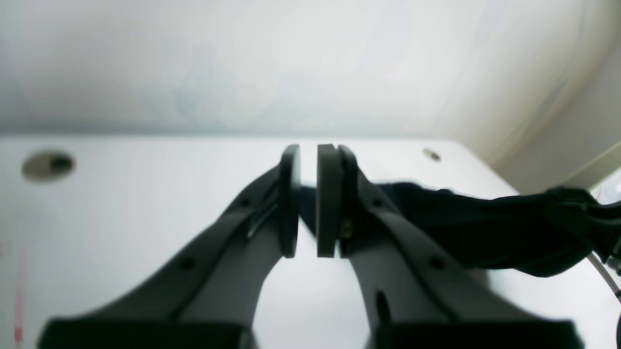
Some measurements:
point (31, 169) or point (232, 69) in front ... Point (31, 169).
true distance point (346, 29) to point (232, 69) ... 9.5 inches.
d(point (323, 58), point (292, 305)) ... 18.6 inches.
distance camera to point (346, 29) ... 20.8 inches.
